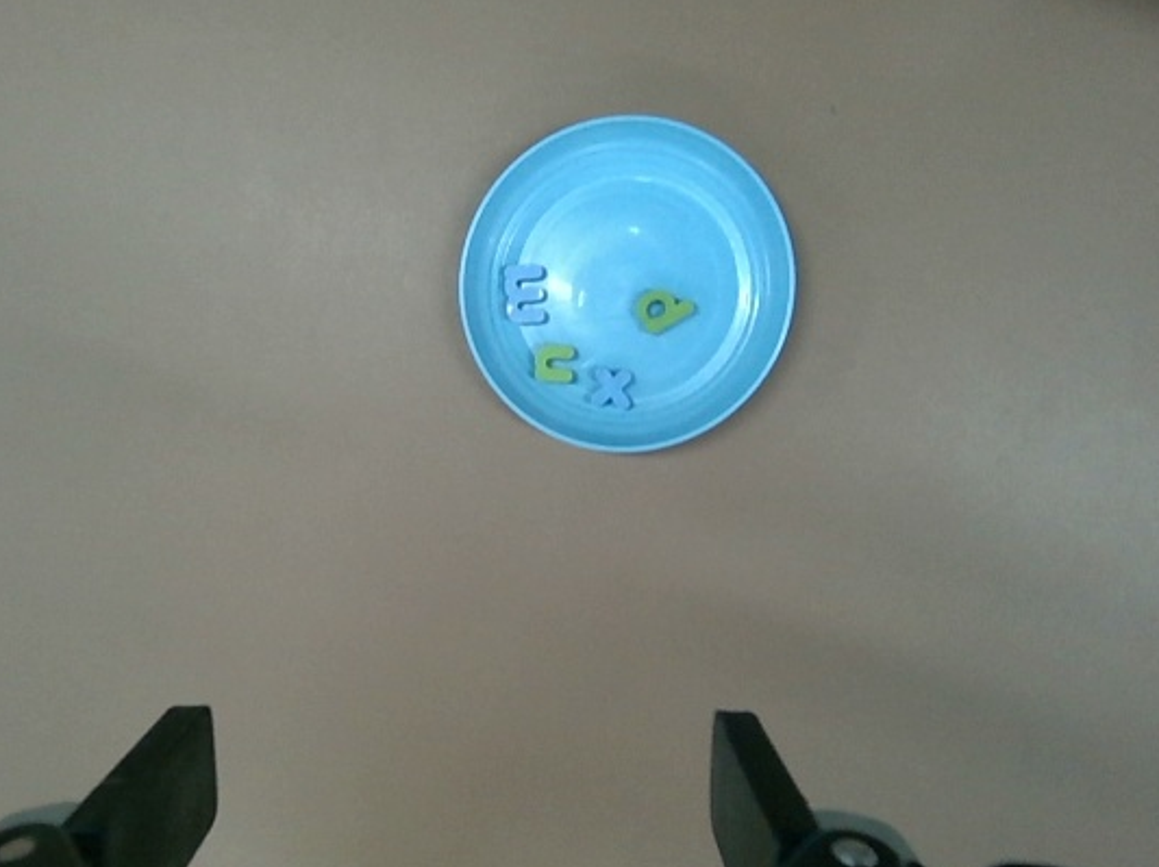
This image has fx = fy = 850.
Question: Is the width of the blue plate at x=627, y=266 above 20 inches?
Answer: no

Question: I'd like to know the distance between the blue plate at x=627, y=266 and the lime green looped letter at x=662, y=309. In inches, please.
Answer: ~1.4 inches

